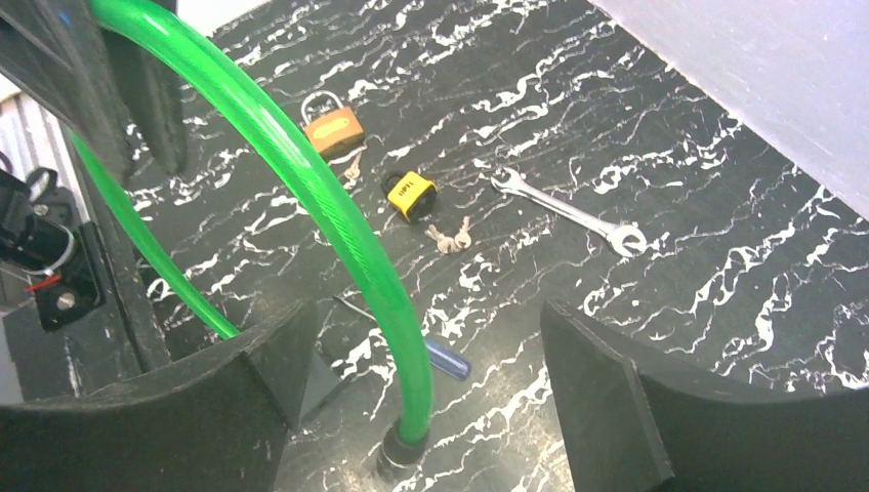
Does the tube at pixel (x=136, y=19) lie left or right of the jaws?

Left, no doubt.

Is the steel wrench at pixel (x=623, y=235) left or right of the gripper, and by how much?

I'd say 21.5 centimeters to the right.

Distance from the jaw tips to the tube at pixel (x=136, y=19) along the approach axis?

Looks like 4.5 centimeters.

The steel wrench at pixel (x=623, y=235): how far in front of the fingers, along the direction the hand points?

23.6 centimeters along the approach axis.

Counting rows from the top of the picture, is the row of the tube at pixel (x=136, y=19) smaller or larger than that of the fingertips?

The row number is smaller for the tube at pixel (x=136, y=19).

